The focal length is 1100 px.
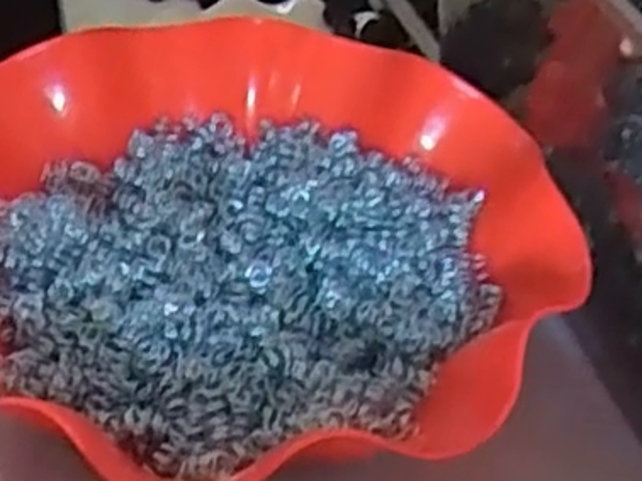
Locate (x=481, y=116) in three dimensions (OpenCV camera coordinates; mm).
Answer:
(62, -48, 423)

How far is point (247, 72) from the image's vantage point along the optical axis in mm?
478

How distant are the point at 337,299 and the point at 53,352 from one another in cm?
9.6

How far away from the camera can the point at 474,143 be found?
0.42 metres

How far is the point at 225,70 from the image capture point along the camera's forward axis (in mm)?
471

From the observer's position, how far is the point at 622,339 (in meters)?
0.37

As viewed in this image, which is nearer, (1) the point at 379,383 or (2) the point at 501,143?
(1) the point at 379,383

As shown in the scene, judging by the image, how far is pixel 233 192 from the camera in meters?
0.42

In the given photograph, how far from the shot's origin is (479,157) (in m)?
0.42

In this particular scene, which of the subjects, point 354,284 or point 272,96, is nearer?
point 354,284

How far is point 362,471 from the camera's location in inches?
13.76

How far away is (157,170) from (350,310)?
0.338ft

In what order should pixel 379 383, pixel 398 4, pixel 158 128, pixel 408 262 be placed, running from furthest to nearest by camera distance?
pixel 398 4, pixel 158 128, pixel 408 262, pixel 379 383

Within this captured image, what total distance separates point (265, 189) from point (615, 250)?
132mm

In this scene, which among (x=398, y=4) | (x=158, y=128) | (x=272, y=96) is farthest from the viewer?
(x=398, y=4)

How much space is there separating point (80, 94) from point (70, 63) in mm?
14

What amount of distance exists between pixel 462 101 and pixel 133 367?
171 mm

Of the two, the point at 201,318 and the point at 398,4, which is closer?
the point at 201,318

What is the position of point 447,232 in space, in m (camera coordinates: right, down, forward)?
(0.045, -0.003, 0.396)

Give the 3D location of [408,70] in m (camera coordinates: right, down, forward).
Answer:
(0.036, -0.069, 0.449)

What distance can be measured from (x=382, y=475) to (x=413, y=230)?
0.302 feet

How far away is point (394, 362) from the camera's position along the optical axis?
35.8 cm
